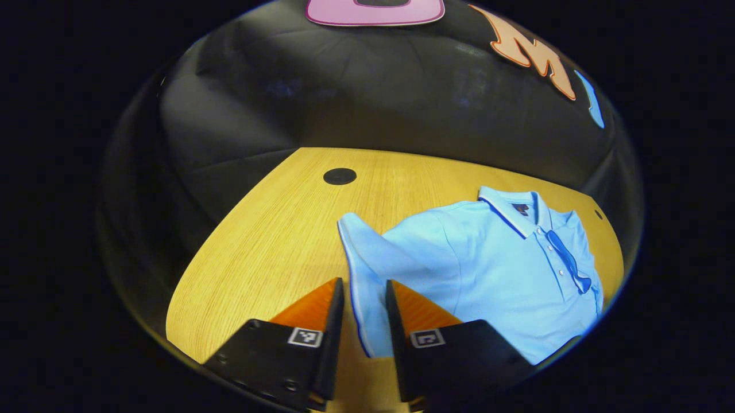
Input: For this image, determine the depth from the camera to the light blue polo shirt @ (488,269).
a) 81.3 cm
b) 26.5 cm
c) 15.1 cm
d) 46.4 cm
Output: c)
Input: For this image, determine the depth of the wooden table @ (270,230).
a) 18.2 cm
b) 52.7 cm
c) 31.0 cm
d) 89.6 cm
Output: a)
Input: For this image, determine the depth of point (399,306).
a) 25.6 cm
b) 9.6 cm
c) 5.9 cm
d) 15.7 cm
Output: b)
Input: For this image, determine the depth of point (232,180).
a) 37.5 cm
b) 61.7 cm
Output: a)
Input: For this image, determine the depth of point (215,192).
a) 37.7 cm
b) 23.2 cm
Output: a)
